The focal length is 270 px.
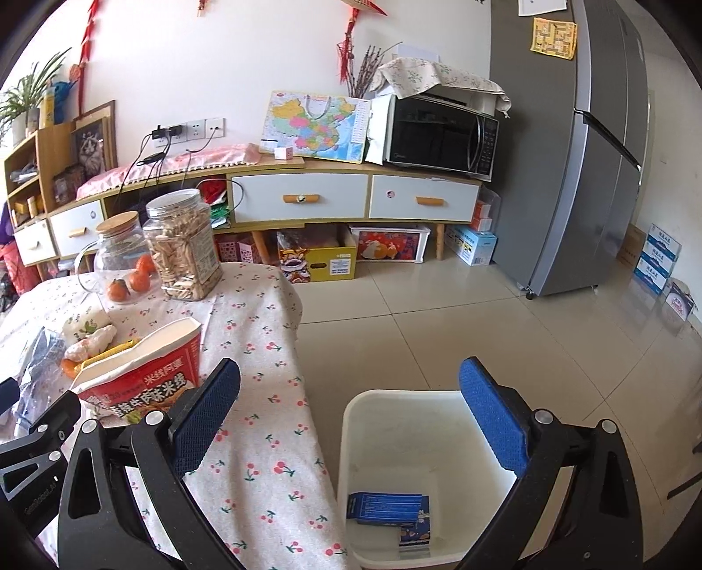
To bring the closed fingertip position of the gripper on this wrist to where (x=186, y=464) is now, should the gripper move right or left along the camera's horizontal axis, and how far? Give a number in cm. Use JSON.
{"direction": "left", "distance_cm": 5.1}

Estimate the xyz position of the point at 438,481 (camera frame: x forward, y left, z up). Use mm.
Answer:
(379, -160, -355)

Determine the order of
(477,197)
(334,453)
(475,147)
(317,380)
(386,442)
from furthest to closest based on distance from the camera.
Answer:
(477,197), (475,147), (317,380), (334,453), (386,442)

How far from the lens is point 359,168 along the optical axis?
88.4 centimetres

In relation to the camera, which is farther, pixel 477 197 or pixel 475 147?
pixel 477 197

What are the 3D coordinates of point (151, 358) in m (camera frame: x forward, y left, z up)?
(0.156, 0.149, -0.053)

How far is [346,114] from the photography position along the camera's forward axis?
903 millimetres

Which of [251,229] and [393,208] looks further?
[393,208]

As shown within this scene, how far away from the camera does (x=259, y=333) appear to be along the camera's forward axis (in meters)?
0.322

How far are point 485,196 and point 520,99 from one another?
1.656 feet

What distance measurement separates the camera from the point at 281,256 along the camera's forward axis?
888 millimetres

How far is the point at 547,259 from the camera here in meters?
0.855

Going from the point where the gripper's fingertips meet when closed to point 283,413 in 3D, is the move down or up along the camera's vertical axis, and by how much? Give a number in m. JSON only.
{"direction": "down", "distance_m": 0.086}

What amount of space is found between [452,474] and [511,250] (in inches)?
39.34

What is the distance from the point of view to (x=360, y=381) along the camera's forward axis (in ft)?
2.076

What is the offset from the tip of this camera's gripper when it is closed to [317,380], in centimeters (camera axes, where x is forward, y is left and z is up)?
(49.6, 8.3, -19.2)

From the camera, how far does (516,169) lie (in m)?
0.924

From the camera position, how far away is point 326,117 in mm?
904

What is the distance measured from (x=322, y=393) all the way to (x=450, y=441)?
324 mm

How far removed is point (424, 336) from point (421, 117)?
70.8cm

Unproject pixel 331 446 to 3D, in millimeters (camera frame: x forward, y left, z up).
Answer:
(488, 40, -329)

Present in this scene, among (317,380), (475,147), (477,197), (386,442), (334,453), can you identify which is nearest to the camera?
(386,442)

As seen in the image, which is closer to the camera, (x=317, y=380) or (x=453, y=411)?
(x=453, y=411)

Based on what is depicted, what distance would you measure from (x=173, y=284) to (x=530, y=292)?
1203mm

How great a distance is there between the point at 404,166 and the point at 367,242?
33.2 centimetres

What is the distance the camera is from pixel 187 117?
2.637ft

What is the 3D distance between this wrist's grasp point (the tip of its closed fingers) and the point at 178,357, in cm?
15.1
